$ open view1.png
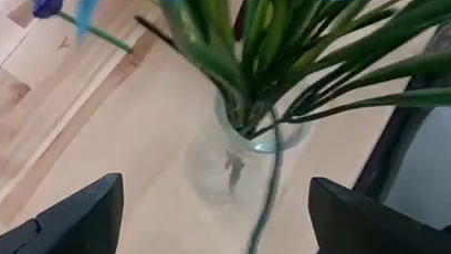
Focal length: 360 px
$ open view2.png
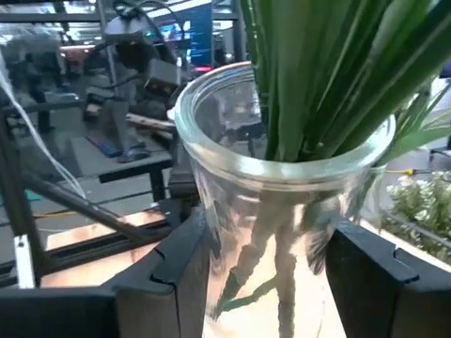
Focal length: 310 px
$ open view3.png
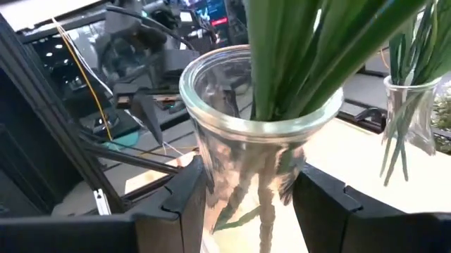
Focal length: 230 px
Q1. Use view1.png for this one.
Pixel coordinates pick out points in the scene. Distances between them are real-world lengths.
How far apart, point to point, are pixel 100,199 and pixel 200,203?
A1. 210 mm.

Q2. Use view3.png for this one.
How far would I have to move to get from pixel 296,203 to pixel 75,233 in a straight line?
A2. 78 mm.

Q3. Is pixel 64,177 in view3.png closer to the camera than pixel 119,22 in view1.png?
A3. Nope.

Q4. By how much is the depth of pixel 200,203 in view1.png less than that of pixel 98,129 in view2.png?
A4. 148 mm.

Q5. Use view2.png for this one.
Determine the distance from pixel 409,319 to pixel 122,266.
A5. 729 mm.

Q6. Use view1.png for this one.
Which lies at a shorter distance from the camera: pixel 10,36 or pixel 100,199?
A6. Pixel 100,199.

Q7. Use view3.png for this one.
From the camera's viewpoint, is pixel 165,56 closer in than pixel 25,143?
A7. Yep.

